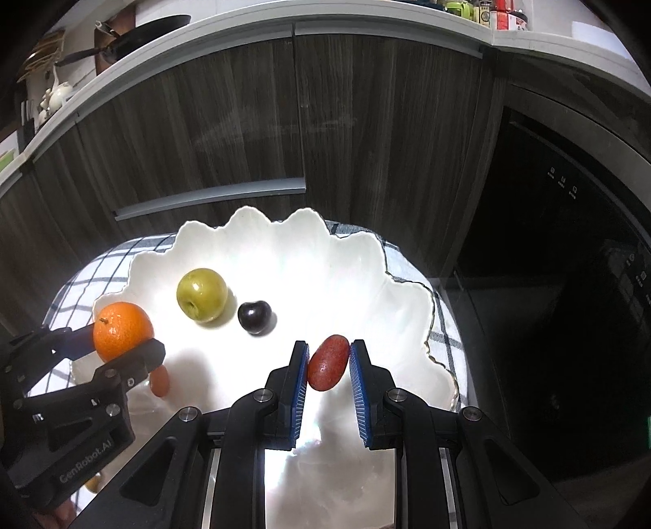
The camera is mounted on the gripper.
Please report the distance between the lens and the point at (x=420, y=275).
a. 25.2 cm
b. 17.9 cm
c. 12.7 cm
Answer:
a.
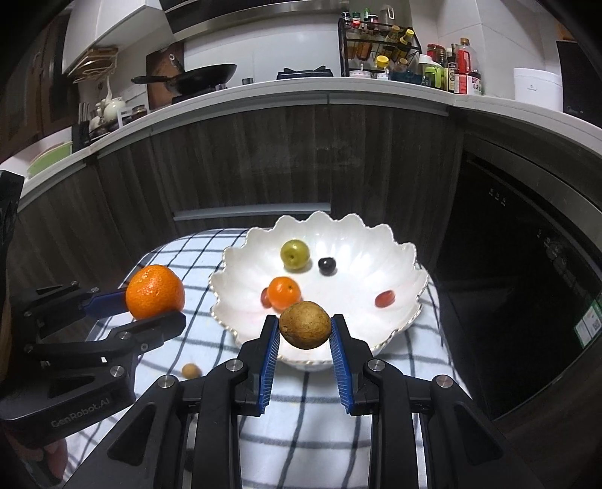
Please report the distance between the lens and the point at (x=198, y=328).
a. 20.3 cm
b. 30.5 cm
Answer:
b.
